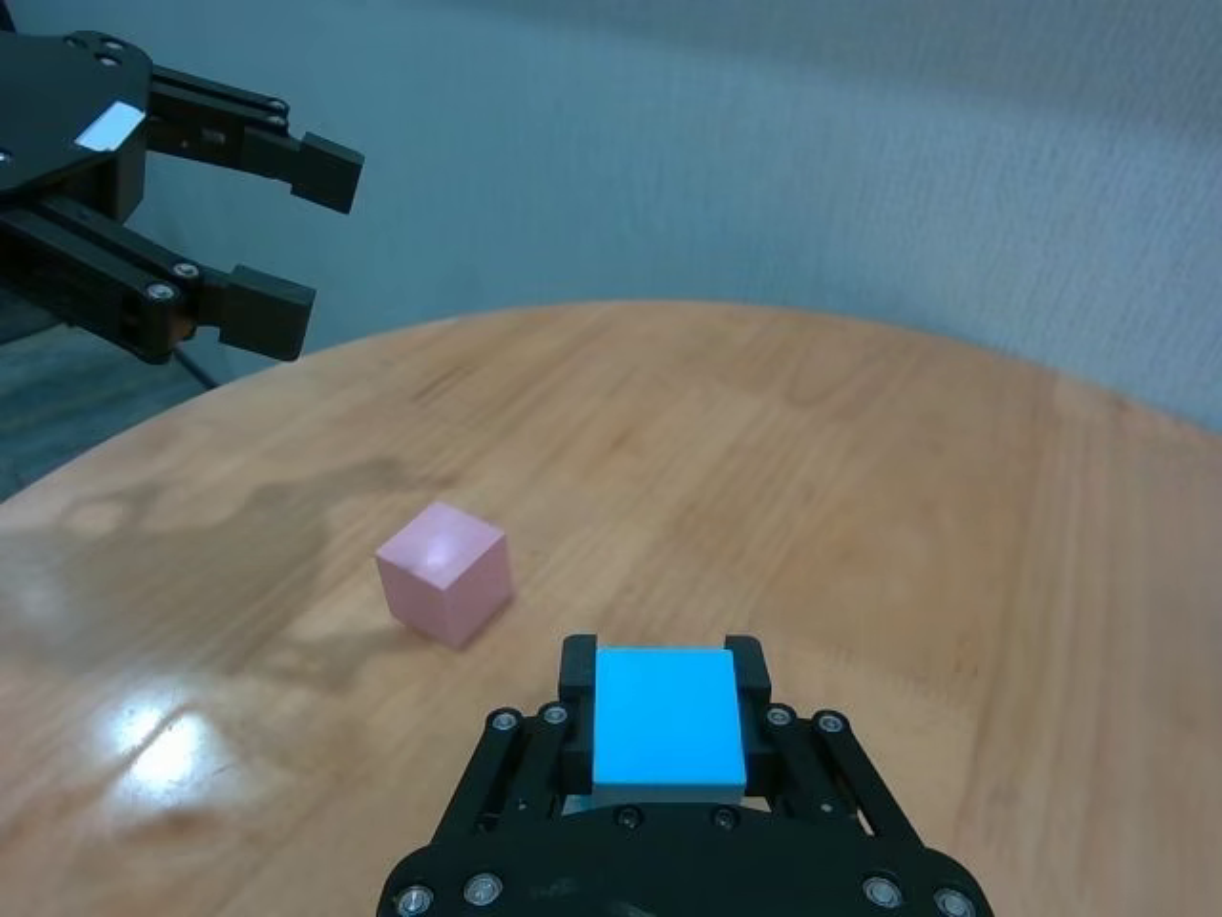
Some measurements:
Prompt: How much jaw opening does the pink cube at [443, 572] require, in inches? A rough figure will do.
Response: 2 inches

